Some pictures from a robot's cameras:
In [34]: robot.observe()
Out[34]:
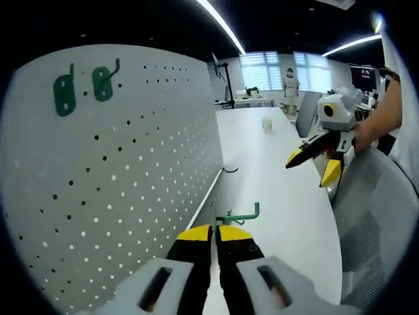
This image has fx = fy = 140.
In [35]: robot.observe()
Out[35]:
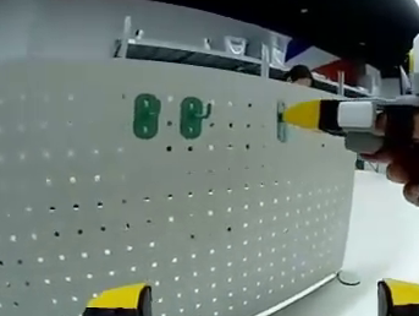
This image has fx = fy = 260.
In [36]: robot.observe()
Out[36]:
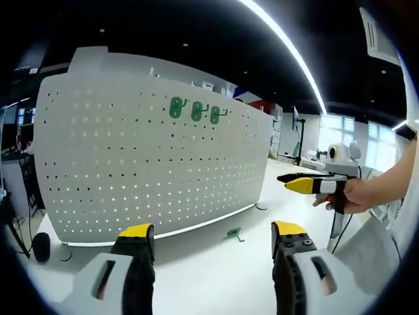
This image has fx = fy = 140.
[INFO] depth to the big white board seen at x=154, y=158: 26.0 cm
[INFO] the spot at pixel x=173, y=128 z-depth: 27.1 cm
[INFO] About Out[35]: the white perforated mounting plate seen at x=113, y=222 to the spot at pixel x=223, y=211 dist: 13.5 cm
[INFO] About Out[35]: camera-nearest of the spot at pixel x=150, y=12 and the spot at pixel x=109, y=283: the spot at pixel x=109, y=283
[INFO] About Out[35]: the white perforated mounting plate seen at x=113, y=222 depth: 24.9 cm
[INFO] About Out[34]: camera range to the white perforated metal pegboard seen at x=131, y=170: 16.1 cm
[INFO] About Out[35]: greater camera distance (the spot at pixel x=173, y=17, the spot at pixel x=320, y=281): the spot at pixel x=173, y=17
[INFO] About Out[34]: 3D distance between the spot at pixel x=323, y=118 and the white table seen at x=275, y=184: 23.8 cm
